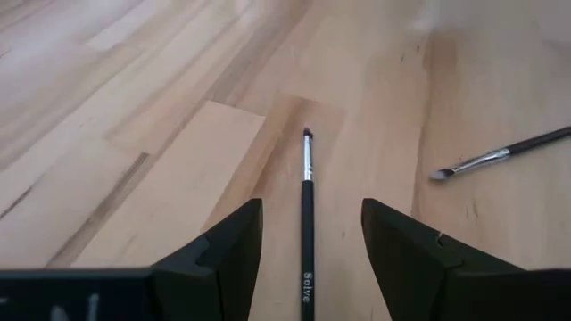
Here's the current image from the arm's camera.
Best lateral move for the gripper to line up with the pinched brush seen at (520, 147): right.
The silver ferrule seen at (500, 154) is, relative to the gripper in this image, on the right.
